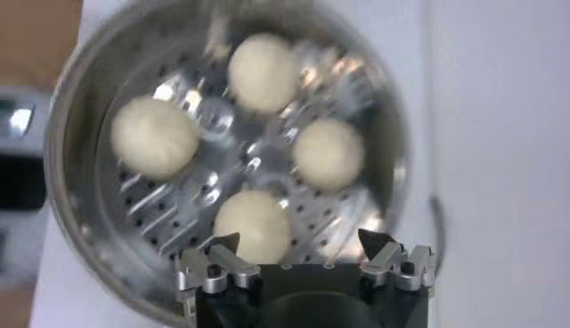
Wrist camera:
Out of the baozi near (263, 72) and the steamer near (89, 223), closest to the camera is the steamer.
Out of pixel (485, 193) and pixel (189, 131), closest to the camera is pixel (189, 131).
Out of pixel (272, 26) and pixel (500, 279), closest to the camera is pixel (272, 26).
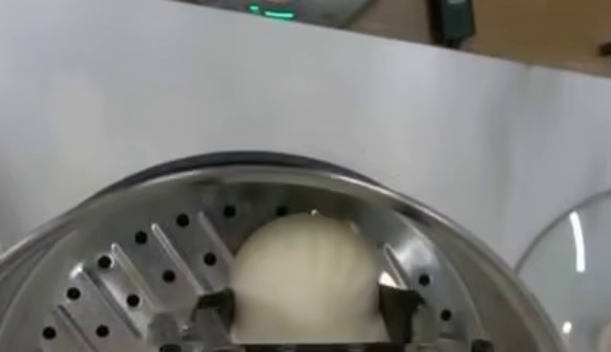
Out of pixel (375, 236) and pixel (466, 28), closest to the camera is pixel (375, 236).
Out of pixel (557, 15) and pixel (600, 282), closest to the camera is pixel (600, 282).
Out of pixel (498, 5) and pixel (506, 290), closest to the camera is pixel (506, 290).
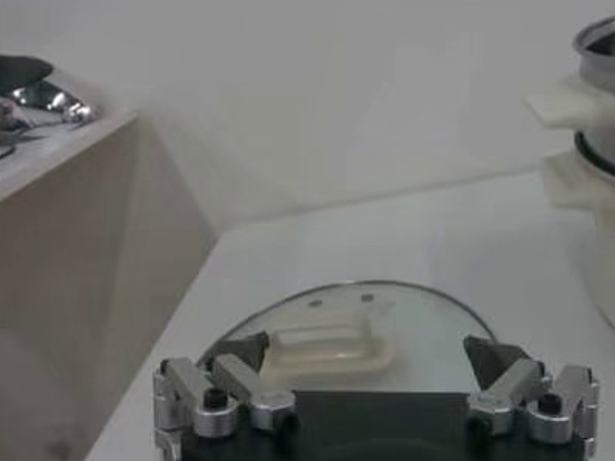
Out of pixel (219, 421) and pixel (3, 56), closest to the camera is pixel (219, 421).
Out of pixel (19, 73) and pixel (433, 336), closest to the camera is pixel (433, 336).
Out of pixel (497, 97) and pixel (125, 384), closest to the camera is pixel (497, 97).
